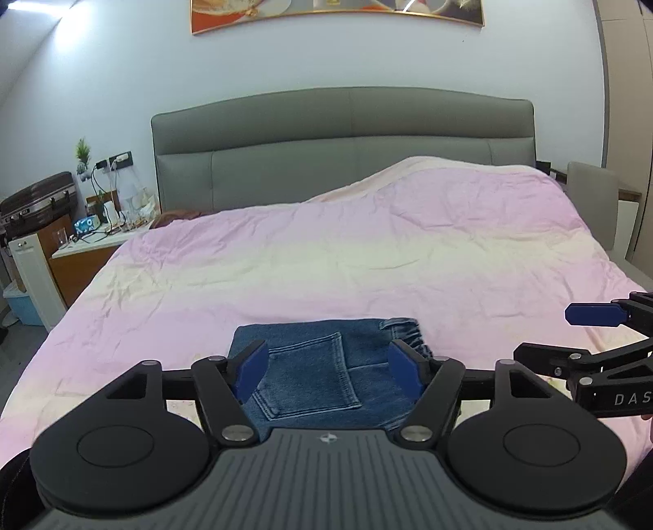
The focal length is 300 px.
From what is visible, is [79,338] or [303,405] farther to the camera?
[79,338]

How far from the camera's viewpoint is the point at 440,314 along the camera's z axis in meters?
0.567

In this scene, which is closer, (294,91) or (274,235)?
(274,235)

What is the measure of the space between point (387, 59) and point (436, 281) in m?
1.183

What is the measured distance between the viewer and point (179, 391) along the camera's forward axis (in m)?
0.084

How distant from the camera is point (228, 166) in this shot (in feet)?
4.048

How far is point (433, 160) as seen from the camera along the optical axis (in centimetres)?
114.2

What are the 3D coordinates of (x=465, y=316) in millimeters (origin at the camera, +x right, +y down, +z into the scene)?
(272, 87, 552)

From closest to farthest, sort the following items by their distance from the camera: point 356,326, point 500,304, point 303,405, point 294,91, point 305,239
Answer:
point 303,405, point 356,326, point 500,304, point 305,239, point 294,91

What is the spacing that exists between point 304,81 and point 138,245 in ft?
3.423

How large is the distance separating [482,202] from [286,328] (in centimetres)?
83.4

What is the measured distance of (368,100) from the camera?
118.7 cm

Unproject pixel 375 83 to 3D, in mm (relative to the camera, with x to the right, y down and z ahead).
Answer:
(235, -906, 1249)

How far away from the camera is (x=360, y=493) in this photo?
0.144 ft

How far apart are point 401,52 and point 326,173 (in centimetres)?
76.2

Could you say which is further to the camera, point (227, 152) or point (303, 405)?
point (227, 152)

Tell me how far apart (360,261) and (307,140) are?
0.748 meters

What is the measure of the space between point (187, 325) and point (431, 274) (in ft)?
1.804

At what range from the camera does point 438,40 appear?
113.1 centimetres

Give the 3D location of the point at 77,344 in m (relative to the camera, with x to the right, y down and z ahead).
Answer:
(-0.544, 0.159, 0.484)

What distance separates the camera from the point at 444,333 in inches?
20.49

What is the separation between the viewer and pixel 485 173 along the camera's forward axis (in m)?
1.054

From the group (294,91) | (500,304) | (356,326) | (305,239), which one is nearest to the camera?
(356,326)
